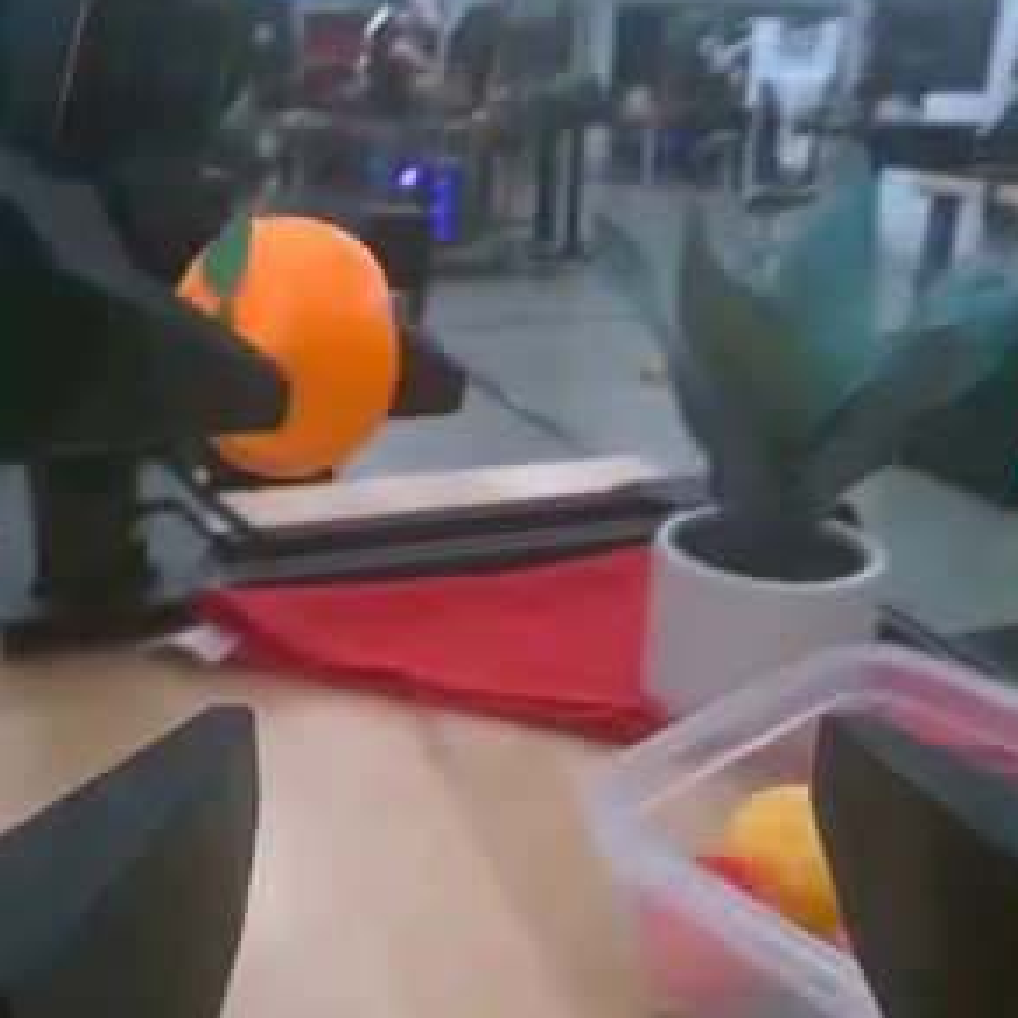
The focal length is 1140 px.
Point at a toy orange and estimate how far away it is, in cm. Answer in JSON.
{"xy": [285, 278], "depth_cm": 23.6}
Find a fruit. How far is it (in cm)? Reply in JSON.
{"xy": [774, 820], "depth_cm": 36.1}
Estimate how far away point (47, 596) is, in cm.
56.5
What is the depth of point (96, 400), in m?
0.25
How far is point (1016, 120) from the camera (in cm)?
355.0
